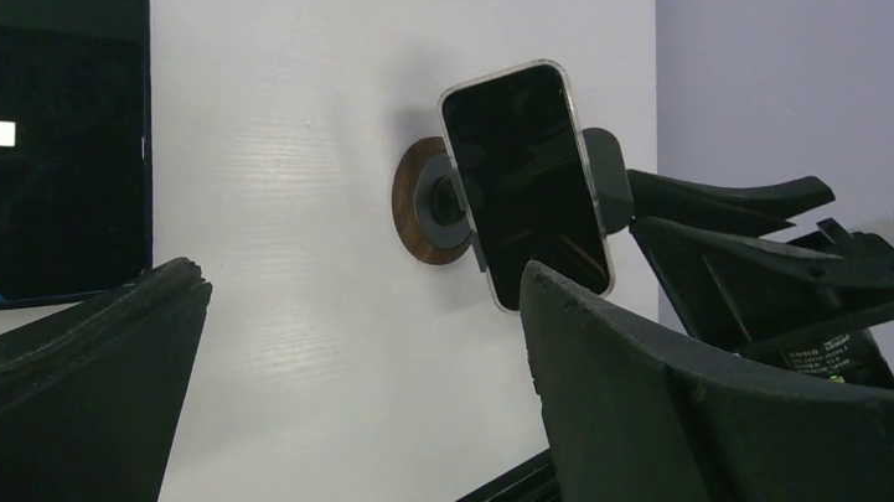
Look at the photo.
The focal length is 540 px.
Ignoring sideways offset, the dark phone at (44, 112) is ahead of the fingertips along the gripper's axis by 86 mm.
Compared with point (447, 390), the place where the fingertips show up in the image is higher.
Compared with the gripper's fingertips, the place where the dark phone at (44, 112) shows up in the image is higher.
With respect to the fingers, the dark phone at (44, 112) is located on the left.
